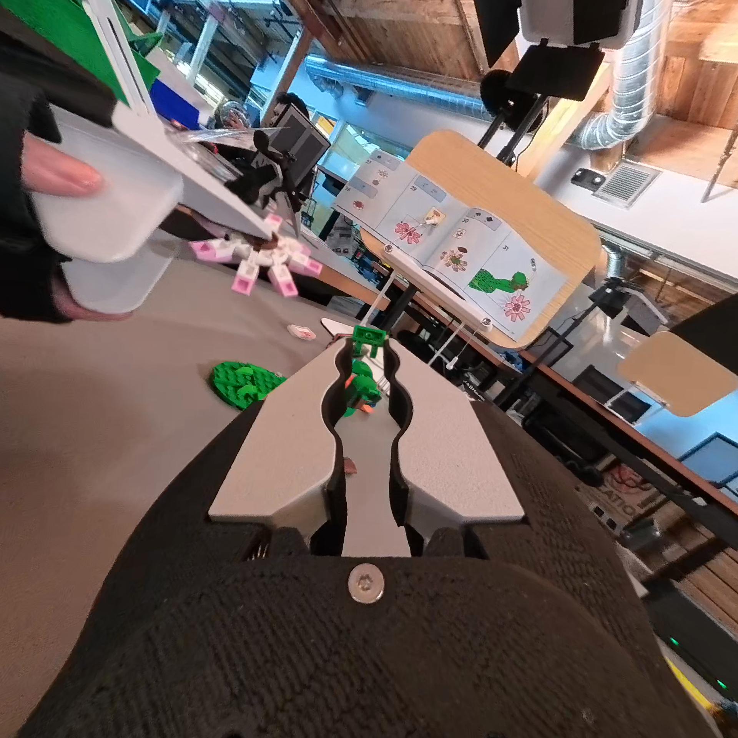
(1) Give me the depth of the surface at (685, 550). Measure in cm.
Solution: About 272.3 cm from the camera.
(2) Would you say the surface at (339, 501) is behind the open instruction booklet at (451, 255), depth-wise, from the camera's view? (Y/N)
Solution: N.
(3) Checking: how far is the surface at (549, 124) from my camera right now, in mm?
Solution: I'd say 2481 mm.
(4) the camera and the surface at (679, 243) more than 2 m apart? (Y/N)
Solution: Y.
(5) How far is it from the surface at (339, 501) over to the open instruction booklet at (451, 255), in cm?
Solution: Straight line: 39.8 cm.
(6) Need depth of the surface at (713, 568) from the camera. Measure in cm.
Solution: The camera is 260.1 cm from the surface at (713, 568).
